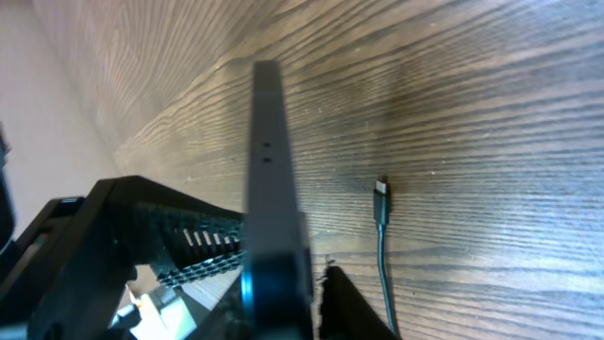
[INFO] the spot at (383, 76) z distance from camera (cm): 16.0
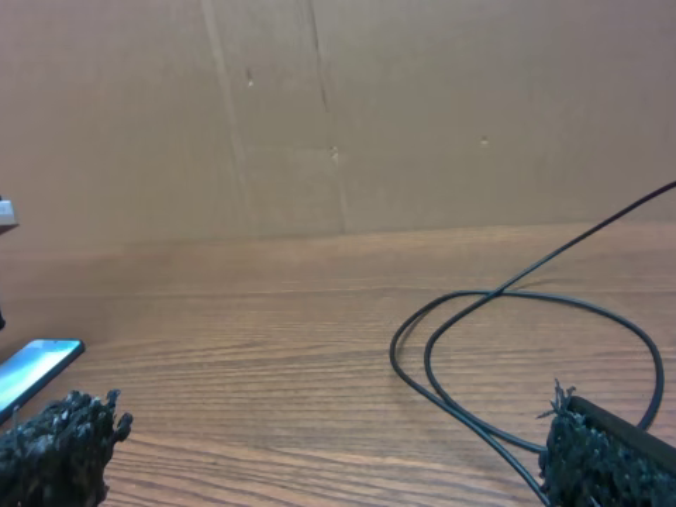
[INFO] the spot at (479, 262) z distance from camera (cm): 51.8
